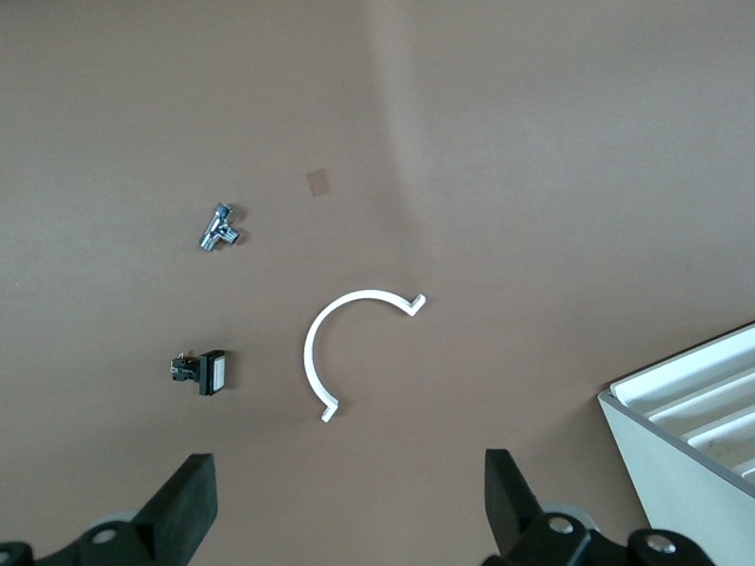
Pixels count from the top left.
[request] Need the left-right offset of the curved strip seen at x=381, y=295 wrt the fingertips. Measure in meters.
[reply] right: 0.010
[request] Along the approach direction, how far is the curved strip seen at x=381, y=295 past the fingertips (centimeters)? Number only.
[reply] 41.0
